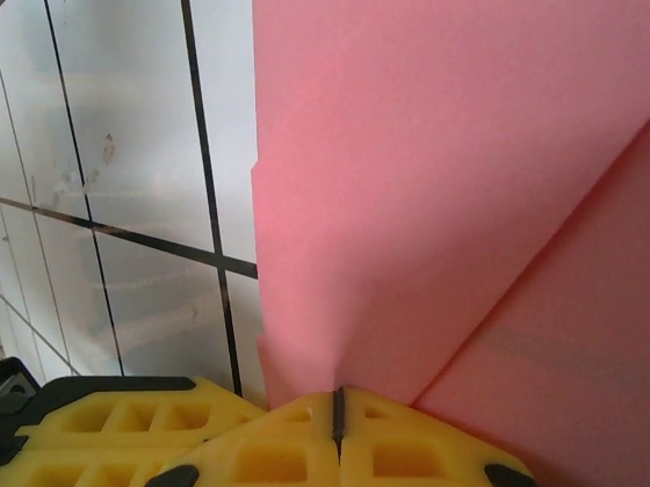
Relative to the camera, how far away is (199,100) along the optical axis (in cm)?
11.1

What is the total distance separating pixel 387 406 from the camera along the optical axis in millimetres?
80

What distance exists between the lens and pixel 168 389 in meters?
0.120

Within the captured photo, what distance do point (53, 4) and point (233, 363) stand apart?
145mm

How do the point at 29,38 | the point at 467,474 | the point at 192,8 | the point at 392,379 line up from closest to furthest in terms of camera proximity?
the point at 467,474
the point at 392,379
the point at 192,8
the point at 29,38

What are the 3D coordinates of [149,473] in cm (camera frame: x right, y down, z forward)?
(-3.6, 4.7, 9.3)

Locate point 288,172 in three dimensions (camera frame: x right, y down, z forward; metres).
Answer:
(-0.007, -0.014, 0.089)

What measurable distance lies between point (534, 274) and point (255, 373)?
0.083 meters

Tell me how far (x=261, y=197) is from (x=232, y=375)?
0.059 metres

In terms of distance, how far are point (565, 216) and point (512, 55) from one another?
2.0 cm

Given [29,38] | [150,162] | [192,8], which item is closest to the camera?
[192,8]

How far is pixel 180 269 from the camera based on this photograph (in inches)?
5.51

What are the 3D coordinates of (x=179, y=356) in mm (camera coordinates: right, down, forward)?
(-50, 39, 156)

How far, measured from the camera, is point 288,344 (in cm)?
10.3

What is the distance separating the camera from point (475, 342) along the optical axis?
2.69 inches

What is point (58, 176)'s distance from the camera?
0.210m

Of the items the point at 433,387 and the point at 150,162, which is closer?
the point at 433,387

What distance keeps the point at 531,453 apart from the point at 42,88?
0.738 ft

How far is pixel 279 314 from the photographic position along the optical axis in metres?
0.103

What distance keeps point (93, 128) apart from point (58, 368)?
22.4 cm

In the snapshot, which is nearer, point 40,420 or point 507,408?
point 507,408

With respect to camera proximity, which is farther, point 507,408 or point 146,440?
point 146,440

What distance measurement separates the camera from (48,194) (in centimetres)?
23.1
